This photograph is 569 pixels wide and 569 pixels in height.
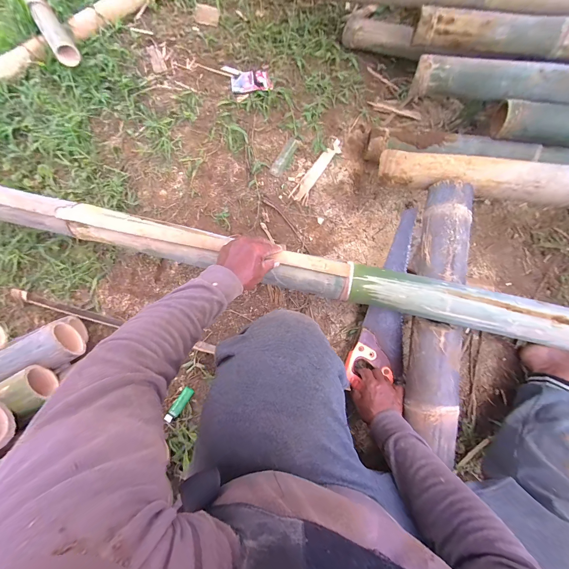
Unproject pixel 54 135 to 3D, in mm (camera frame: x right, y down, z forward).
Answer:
(-690, -446, 834)

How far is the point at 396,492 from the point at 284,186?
74.0 cm

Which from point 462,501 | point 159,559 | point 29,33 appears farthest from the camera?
point 29,33

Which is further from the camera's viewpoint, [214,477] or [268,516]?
[214,477]

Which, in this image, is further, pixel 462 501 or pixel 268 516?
pixel 462 501

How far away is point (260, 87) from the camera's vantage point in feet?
2.910

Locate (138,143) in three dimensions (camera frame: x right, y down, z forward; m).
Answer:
(-0.444, -0.430, 0.847)

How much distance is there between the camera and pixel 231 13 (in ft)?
3.244

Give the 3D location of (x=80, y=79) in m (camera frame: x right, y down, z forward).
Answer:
(-0.642, -0.645, 0.876)

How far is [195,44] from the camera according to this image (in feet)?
3.142

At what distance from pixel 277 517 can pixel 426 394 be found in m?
0.451

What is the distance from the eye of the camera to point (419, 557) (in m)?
0.238

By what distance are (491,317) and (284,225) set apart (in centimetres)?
51.8

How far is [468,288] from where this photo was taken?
0.517 metres

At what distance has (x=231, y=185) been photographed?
0.809 m

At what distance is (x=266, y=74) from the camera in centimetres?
90.9

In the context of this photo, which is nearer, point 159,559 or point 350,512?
point 159,559

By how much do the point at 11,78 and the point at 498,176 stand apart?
1.402 metres

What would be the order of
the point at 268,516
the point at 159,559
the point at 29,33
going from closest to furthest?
1. the point at 159,559
2. the point at 268,516
3. the point at 29,33

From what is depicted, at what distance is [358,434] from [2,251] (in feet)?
3.437

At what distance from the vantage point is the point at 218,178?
0.815m

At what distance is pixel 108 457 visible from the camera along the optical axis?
0.572 feet

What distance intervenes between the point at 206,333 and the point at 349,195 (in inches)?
22.01
